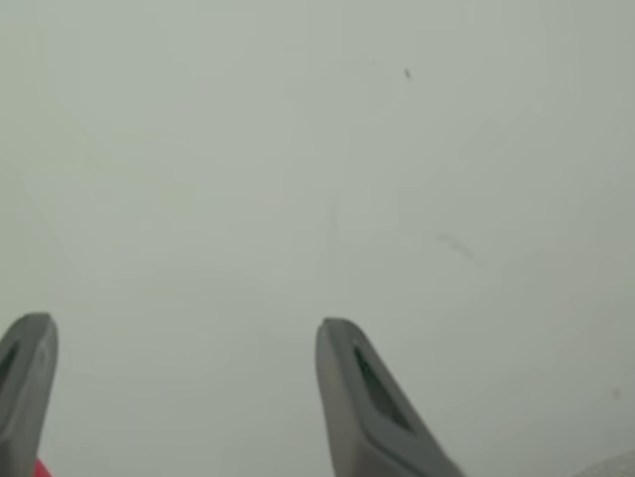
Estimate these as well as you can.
> Looking at this photo, what's the depth of the spot at x=103, y=377?
Roughly 27.3 inches.
> Pick the nearer of the spot at x=463, y=431 and the spot at x=19, y=50.
The spot at x=19, y=50.
> Quick check: how far is the wall at x=279, y=23 from the spot at x=19, y=50?
Roughly 9.9 inches.
